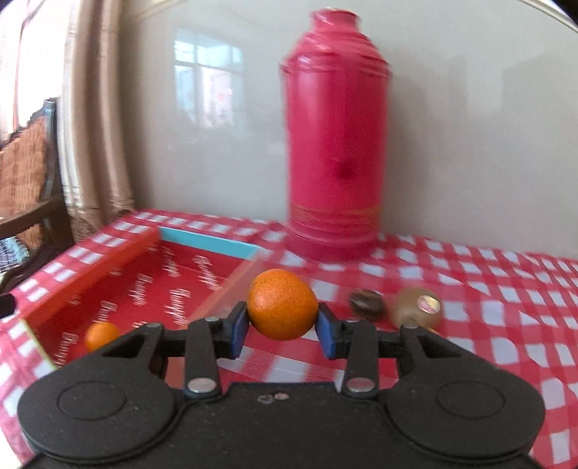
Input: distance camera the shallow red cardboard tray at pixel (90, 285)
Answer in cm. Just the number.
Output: 25.4
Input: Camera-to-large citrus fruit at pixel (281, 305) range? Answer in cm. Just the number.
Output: 11.7
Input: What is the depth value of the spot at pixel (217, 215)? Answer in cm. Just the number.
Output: 54.6
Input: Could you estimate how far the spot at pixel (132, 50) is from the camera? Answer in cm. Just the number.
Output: 48.6
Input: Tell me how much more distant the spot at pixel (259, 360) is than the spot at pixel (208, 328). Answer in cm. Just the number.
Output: 13.9
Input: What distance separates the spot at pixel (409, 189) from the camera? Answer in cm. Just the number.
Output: 43.5
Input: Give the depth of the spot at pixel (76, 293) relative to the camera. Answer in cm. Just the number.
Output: 23.5
